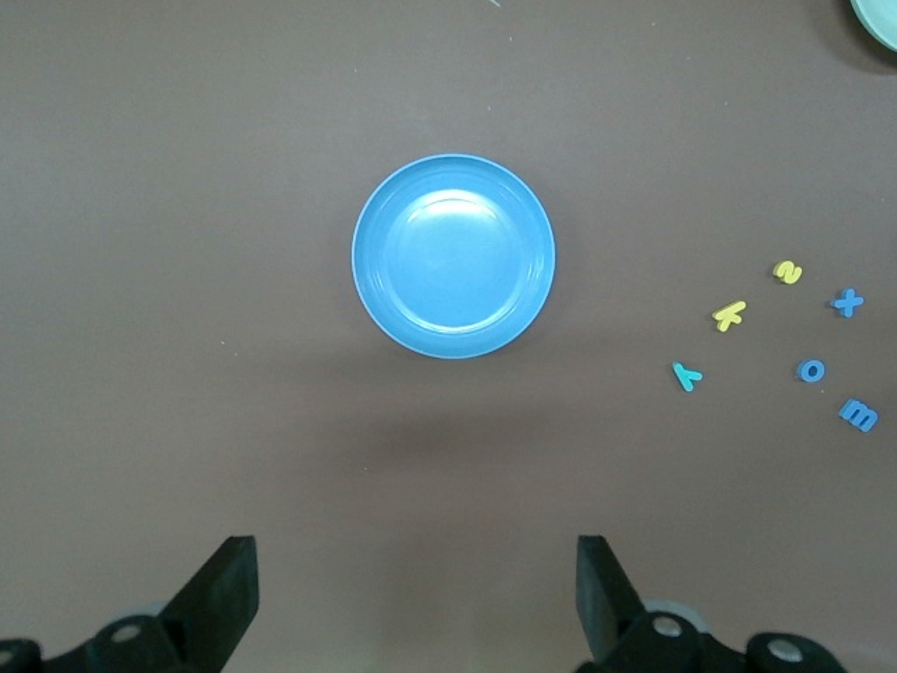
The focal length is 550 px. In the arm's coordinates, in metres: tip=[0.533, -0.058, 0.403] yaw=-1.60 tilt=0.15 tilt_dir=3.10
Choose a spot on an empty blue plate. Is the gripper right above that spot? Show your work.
Empty blue plate: at (452, 254)
Where the gripper would land: (442, 312)
Gap right in the picture ≈ 0.010 m
Gap up in the picture ≈ 0.058 m
Picture right, in the arm's axes = (cos(yaw), sin(yaw)) = (cos(-1.60), sin(-1.60)) = (-0.029, -1.000)
Picture up, in the arm's axes = (-sin(yaw), cos(yaw)) = (1.000, -0.029)
Move = gap right · picture right + gap up · picture up = 0.010 · (-0.029, -1.000) + 0.058 · (1.000, -0.029) = (0.058, -0.012) m
Target = tip + move = (0.533, -0.058) + (0.058, -0.012) = (0.591, -0.070) m
Length of the move = √(0.058² + (-0.012)²) = 0.059 m
Lined up (within 0.02 m)? 0.059 ≥ 0.02, so no
